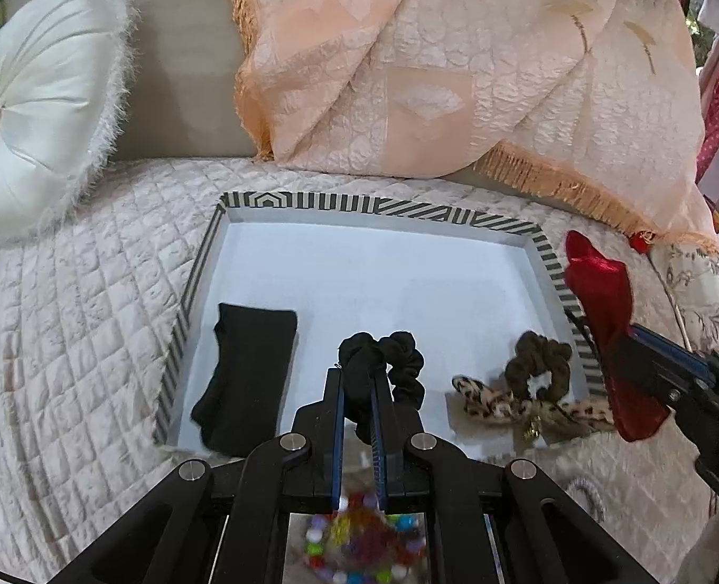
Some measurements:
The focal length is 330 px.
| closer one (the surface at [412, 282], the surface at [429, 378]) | The surface at [429, 378]. |
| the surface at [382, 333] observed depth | 24.8 centimetres. |
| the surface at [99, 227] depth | 28.2 centimetres. |
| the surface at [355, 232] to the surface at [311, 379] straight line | 15.0 centimetres. |
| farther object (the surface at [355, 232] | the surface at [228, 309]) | The surface at [355, 232]. |
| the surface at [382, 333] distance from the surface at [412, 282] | 6.0 centimetres. |
